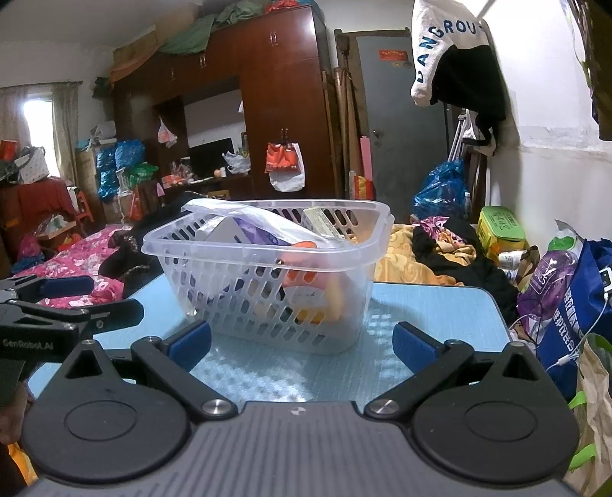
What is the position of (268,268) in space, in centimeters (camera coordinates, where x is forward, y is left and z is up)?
(26.2, 3.2, -1.2)

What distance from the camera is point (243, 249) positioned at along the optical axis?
25.0 cm

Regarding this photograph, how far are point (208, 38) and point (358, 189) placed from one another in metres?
2.180

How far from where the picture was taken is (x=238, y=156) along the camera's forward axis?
2.735 m

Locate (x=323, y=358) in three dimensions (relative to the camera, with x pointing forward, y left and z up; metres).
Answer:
(0.292, -0.021, -0.111)

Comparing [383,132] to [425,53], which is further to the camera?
[383,132]

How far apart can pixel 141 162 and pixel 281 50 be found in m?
1.960

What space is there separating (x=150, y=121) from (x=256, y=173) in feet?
5.039

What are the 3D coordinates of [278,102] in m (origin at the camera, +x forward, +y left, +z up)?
(2.287, 0.225, 1.360)

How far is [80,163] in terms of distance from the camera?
265.0 centimetres

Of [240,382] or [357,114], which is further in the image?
[357,114]

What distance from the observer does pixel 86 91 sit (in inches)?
99.09

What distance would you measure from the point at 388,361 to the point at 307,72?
249.2 centimetres

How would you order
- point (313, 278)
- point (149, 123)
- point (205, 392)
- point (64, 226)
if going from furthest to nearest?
point (149, 123) → point (64, 226) → point (313, 278) → point (205, 392)

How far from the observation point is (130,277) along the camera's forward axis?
1055 millimetres

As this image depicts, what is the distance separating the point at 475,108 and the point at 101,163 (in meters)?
3.551

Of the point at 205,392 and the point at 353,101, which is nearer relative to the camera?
the point at 205,392

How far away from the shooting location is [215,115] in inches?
115.53

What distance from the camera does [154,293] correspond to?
1.517 ft

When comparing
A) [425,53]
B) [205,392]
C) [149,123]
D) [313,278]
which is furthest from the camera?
[149,123]

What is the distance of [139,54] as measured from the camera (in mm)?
2375

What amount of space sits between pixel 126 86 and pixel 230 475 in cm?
397.3

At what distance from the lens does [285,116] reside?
7.623 ft
